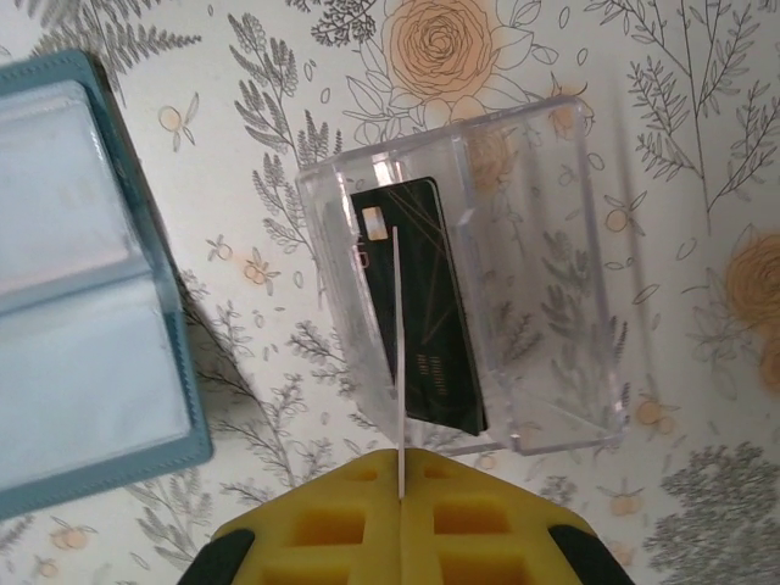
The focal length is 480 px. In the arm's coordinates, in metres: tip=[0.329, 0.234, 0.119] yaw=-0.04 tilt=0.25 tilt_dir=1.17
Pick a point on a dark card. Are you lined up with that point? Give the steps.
Dark card: at (443, 384)
Spot straight below the gripper: (377, 355)
Error right in the picture: about 0.020 m
Error up in the picture: about -0.008 m
Picture right, in the arm's axes = (cos(yaw), sin(yaw)) = (cos(-0.04), sin(-0.04)) = (0.999, -0.040)
Picture up, in the arm's axes = (-sin(yaw), cos(yaw)) = (0.040, 0.999)
Move = error right * picture right + error up * picture up = 0.020 * (0.999, -0.040) + (-0.008) * (0.040, 0.999) = (0.020, -0.009) m
Target = tip + move = (0.329, 0.234) + (0.020, -0.009) = (0.349, 0.225) m
Distance to move = sqrt(0.020^2 + (-0.009)^2) = 0.022 m
Lined up (within 0.02 m)? 0.022 >= 0.02, so no
